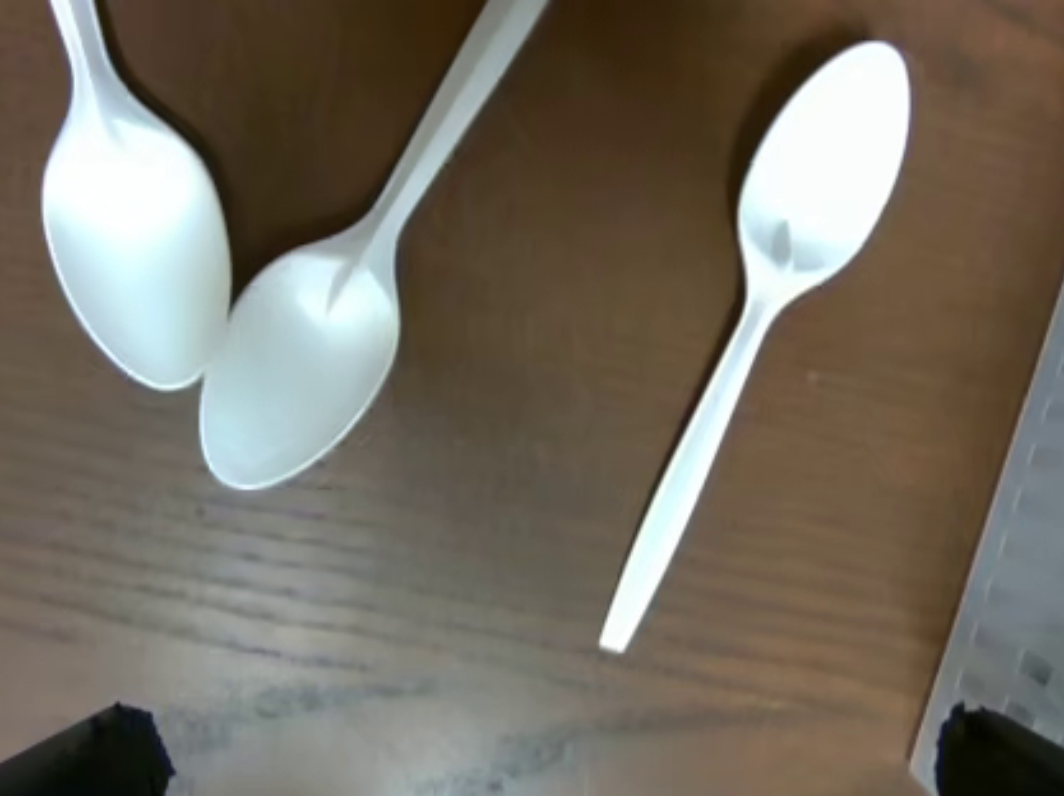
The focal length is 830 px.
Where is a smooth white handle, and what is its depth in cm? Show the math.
Location: (679, 486)
Opposite edges: (610, 648), (757, 309)
Span in the image = √((757 − 610)² + (648 − 309)²) = 369 px
True span ≈ 10.1 cm
Depth = focal length × true span ÷ span in the image = 830 × 10.1 ÷ 369 = 22.7 cm
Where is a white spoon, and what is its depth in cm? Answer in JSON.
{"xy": [822, 177], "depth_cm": 21.0}
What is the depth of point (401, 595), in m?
0.219
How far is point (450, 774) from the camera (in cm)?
23.1
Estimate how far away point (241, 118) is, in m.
0.190
